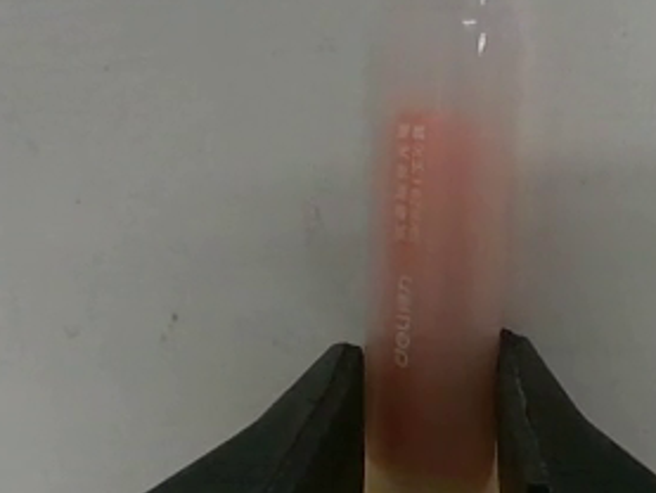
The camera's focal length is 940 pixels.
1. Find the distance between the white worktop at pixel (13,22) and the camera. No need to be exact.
18 centimeters
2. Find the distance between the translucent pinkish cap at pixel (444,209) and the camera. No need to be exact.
15 centimeters
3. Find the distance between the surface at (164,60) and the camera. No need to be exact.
17 centimeters
